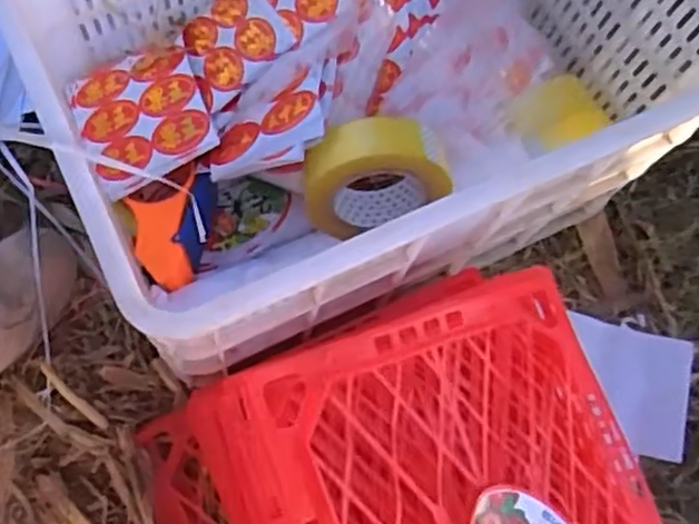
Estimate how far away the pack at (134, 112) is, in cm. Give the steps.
Edges: (80, 144), (203, 93)
True span ~ 12.8 cm
Apparent span = sqrt((203 - 80)**2 + (144 - 93)**2) = 133 px
Focal length ~ 780 px
Distance from the camera = focal length * true span / apparent span = 780 * 12.8 / 133 = 75.1 cm
